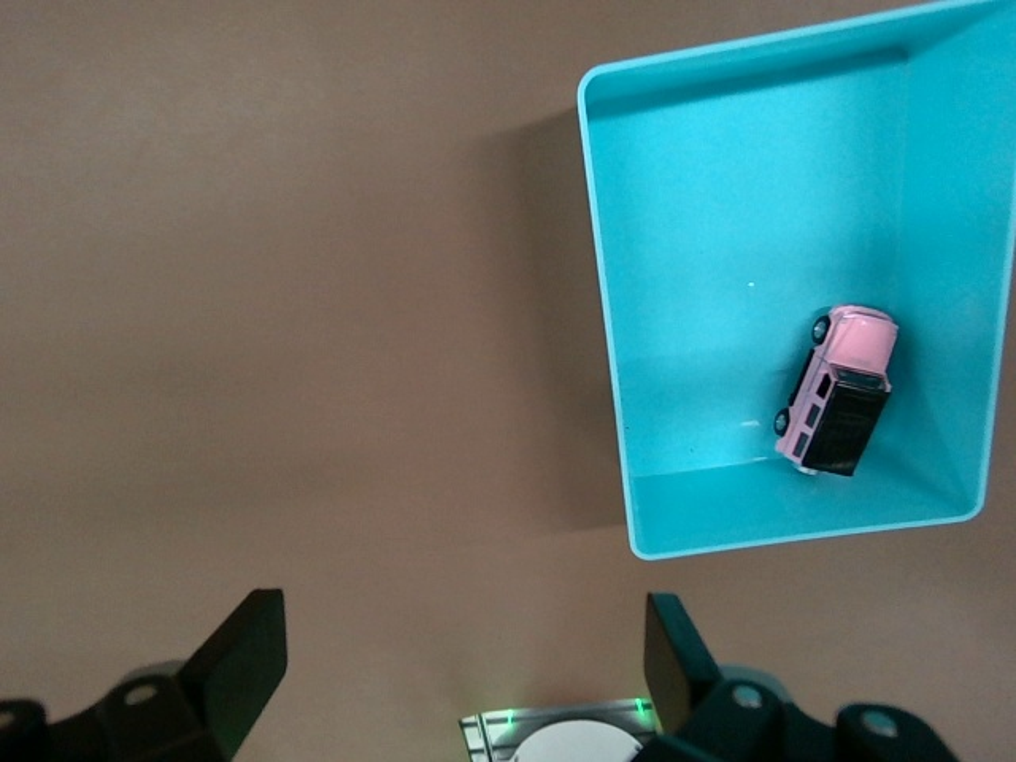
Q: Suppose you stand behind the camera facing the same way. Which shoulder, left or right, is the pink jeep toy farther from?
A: Left.
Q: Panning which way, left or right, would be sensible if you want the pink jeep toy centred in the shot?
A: Right.
